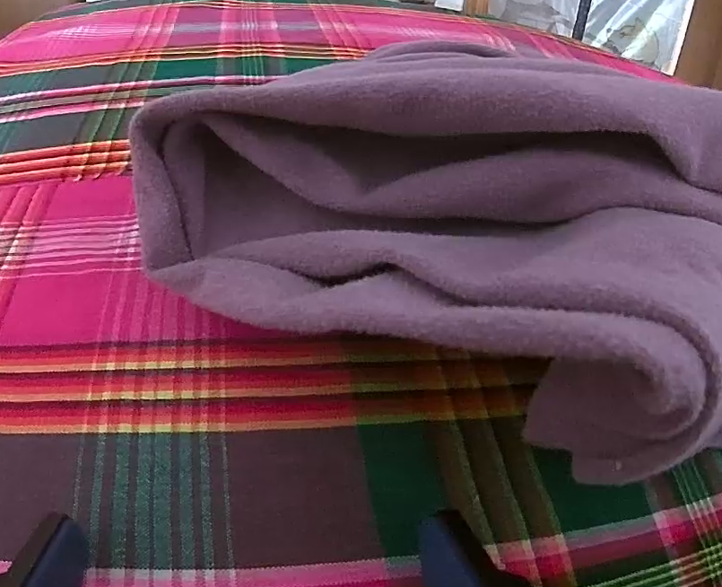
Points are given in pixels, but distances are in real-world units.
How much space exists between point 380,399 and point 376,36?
0.344 meters

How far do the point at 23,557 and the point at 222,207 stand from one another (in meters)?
0.100

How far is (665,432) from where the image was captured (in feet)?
0.290

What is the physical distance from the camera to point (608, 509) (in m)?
0.134

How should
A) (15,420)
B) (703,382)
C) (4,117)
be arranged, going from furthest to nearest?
(4,117) → (15,420) → (703,382)

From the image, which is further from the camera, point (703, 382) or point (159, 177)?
point (159, 177)

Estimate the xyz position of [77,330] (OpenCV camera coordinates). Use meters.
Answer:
(-0.086, 0.010, 0.151)

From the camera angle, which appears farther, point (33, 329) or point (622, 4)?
point (622, 4)

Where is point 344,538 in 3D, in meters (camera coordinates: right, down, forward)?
(-0.002, 0.056, 0.118)

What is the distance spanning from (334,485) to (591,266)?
78 millimetres

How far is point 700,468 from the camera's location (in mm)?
149

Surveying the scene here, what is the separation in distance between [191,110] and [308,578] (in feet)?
0.384

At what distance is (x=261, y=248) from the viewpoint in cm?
13.7

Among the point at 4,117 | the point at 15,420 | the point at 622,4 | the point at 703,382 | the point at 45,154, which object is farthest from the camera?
the point at 622,4

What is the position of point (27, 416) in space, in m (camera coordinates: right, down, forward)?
(-0.090, 0.032, 0.127)

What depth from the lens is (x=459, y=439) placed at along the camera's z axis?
14.4cm

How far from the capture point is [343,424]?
0.464 ft

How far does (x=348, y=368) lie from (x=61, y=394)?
0.082 metres

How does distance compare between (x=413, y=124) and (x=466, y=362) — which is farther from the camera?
(x=466, y=362)

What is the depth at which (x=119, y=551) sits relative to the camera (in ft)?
0.347

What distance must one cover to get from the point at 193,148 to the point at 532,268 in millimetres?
92

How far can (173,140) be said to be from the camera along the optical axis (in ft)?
0.450

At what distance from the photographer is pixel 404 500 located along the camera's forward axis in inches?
5.05
